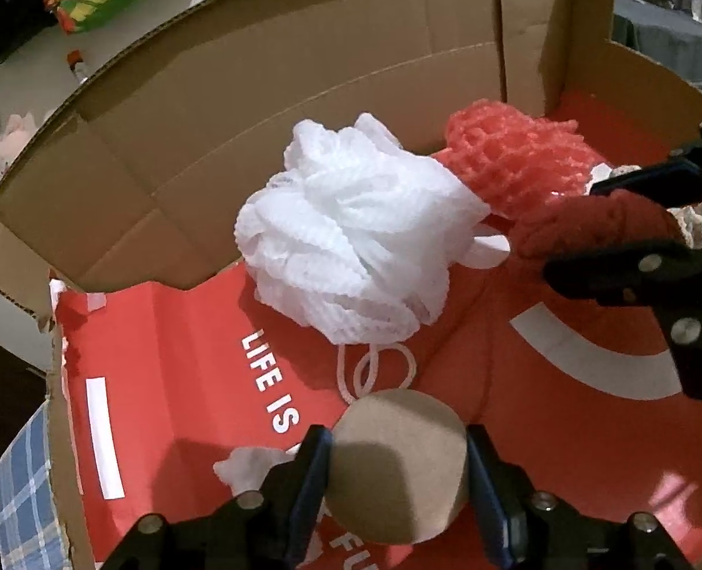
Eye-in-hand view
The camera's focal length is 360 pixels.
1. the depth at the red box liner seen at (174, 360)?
16.1 centimeters
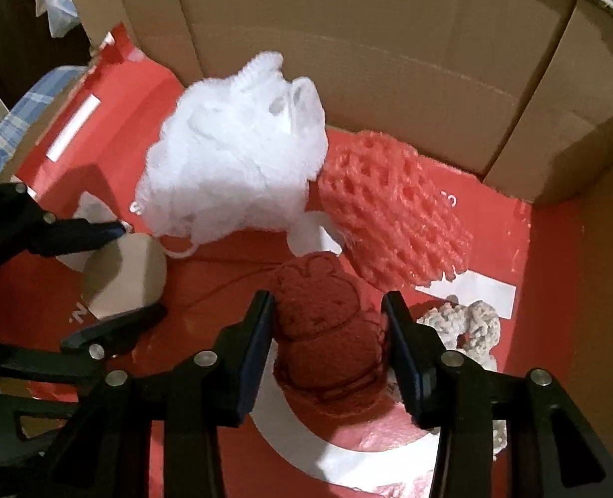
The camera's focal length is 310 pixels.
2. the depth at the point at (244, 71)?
12.8 centimeters
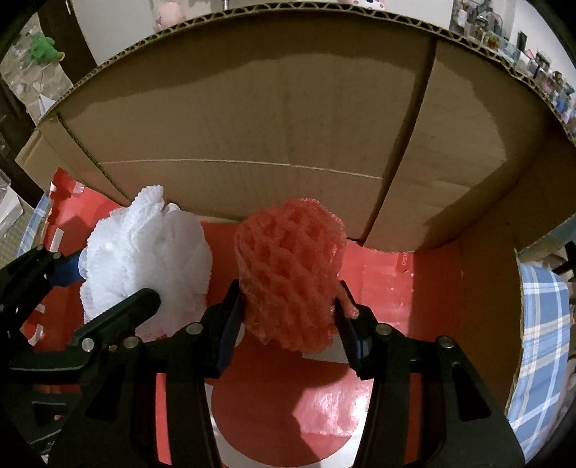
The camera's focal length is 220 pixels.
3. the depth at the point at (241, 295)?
10.2 centimeters
